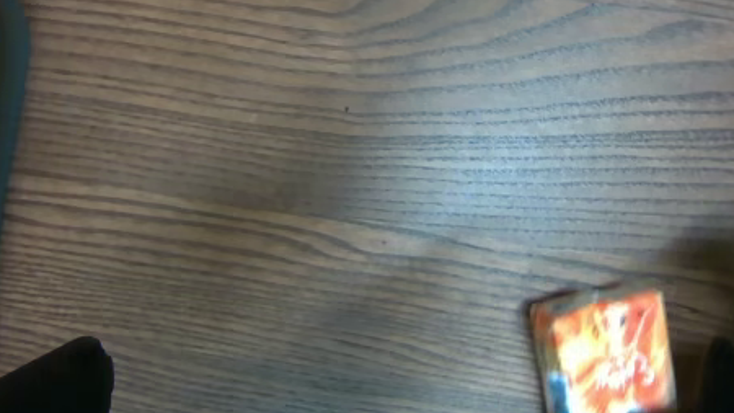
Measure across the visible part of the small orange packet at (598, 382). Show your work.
Actual size ≈ 5.3 cm
Edge pixels: (543, 390), (672, 373)
Apparent size = √((672 − 543)² + (390 − 373)²) = 130 px
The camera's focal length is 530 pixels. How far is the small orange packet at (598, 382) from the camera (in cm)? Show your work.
Depth = focal length × actual size ÷ apparent size = 530 × 5.3 ÷ 130 = 21.6 cm
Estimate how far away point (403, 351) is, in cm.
24.9
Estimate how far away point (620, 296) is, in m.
0.233
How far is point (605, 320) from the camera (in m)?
0.221
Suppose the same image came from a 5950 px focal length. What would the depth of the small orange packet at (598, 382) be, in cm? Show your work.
Depth = focal length × actual size ÷ apparent size = 5950 × 5.3 ÷ 130 = 242.6 cm
